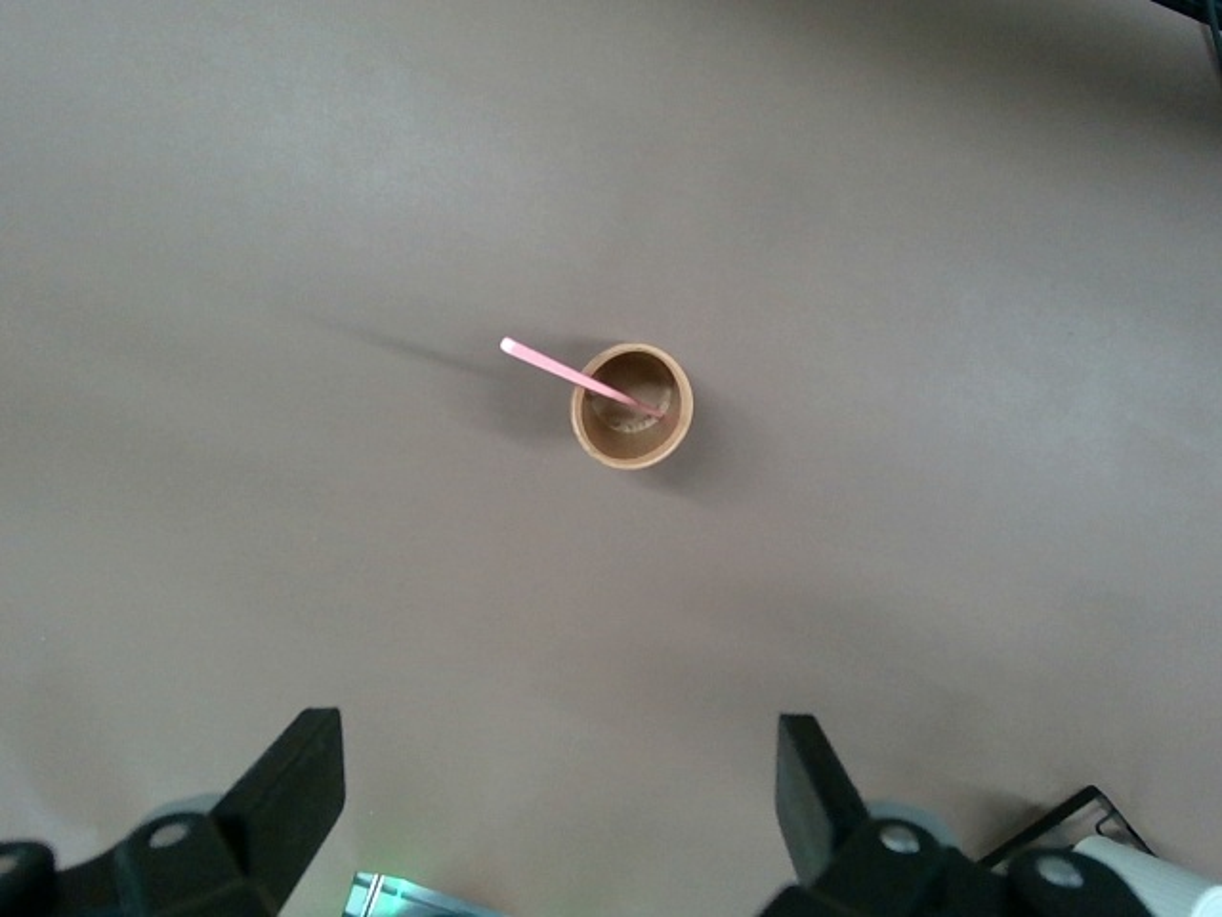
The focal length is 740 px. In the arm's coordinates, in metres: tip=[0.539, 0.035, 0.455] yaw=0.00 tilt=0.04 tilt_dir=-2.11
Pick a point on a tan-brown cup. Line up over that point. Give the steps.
Tan-brown cup: pixel (613, 425)
Going straight down, the gripper lands at: (607, 452)
Gap right in the picture ≈ 0.006 m
Gap up in the picture ≈ 0.025 m
Picture right, in the arm's axes = (cos(yaw), sin(yaw)) = (cos(0.00), sin(0.00)) = (1.000, 0.000)
Picture up, in the arm's axes = (-sin(yaw), cos(yaw)) = (0.000, 1.000)
Move = gap right × picture right + gap up × picture up = 0.006 × (1.000, 0.000) + 0.025 × (0.000, 1.000) = (0.006, 0.025) m
Target = tip + move = (0.539, 0.035) + (0.006, 0.025) = (0.545, 0.060) m
Distance to move = √(0.006² + 0.025²) = 0.026 m
Lined up before moving (within 0.02 m)? 0.026 ≥ 0.02, so no
